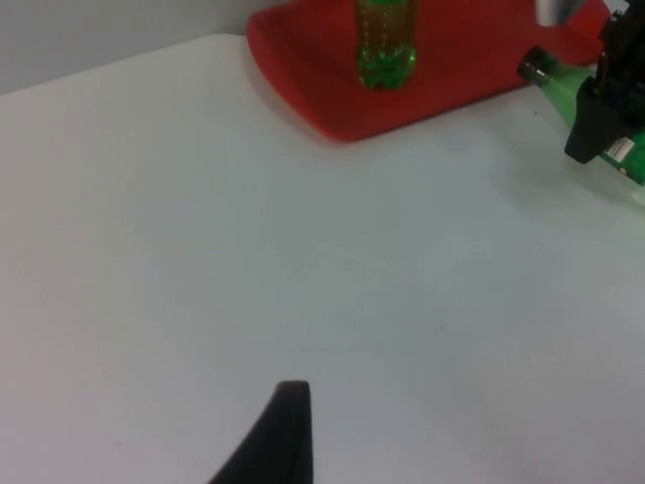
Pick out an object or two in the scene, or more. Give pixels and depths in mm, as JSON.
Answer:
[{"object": "tray", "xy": [302, 61], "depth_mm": 681}, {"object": "held bottle", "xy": [568, 85], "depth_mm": 519}]

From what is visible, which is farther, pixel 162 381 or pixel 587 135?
pixel 587 135

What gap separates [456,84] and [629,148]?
204 millimetres

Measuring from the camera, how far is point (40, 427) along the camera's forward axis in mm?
430

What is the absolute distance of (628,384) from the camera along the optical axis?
1.405 feet

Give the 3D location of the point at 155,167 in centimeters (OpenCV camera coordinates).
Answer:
(-16.4, -8.2, 59.5)

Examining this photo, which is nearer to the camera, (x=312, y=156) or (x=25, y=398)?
(x=25, y=398)

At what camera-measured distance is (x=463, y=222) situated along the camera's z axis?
530 mm

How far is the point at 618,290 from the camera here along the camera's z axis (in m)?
0.478

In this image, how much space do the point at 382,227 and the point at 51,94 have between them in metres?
0.406

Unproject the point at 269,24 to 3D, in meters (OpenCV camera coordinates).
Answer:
(-0.065, -0.260, 0.708)

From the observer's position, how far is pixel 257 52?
66.3cm

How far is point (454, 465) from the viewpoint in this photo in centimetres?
39.9

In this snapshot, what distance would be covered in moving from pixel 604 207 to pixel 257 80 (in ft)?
1.234

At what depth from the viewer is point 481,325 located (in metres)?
0.464

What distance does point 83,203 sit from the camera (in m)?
0.570

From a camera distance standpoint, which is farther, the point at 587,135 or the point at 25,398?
the point at 587,135

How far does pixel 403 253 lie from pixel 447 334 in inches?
3.28
